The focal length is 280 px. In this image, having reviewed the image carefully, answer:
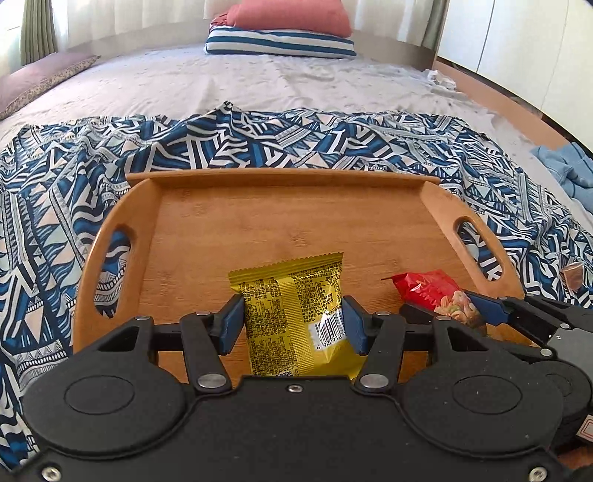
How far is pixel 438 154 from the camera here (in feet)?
1.43

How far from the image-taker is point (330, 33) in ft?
3.19

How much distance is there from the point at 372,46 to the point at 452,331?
1692 mm

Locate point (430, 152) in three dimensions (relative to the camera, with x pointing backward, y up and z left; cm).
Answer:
(-42.9, 14.1, -23.8)

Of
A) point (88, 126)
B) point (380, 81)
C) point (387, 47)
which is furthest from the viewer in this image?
point (387, 47)

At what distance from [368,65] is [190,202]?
1.10 meters

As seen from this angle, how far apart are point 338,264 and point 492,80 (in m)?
1.31

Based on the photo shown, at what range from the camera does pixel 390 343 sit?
0.08 meters

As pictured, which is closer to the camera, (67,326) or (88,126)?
(67,326)

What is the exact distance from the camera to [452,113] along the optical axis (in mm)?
678

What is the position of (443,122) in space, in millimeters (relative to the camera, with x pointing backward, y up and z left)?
(-574, 275, -366)

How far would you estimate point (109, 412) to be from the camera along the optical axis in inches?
1.59

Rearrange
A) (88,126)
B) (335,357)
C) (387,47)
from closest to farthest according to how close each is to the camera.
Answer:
(335,357) < (88,126) < (387,47)

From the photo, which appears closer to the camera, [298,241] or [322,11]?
[298,241]

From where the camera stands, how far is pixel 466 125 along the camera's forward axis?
0.56 metres

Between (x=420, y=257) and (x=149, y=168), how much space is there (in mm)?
327

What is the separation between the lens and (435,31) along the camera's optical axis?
1160 millimetres

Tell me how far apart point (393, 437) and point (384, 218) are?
0.841 ft

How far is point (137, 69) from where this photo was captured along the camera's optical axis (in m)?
0.74

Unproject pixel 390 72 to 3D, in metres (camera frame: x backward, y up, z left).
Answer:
(-0.973, 0.679, -0.399)

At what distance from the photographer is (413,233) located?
270 mm

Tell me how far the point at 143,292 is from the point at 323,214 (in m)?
0.18

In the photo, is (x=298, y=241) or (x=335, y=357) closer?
(x=335, y=357)
